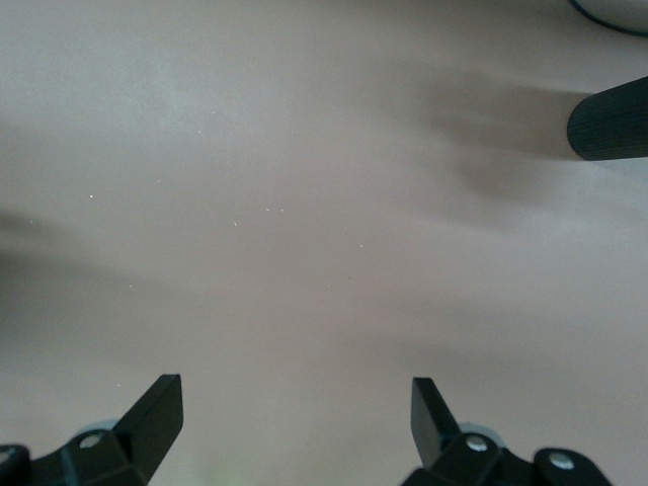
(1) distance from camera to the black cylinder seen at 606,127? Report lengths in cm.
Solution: Approximately 46.6 cm.
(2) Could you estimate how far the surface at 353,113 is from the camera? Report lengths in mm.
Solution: Depth: 565 mm.
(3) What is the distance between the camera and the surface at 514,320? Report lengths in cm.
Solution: About 61.5 cm.
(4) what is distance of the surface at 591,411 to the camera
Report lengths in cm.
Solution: It's 63.9 cm away.
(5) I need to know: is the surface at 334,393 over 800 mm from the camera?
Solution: No.
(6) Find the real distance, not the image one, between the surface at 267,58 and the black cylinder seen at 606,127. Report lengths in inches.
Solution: Roughly 17.6 in in a straight line.
